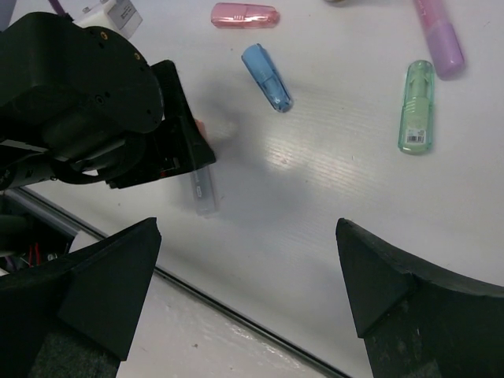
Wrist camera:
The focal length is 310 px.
[INFO] gripper advance to level with the pink-capped cylinder seen at (228, 15): 12.2 inches
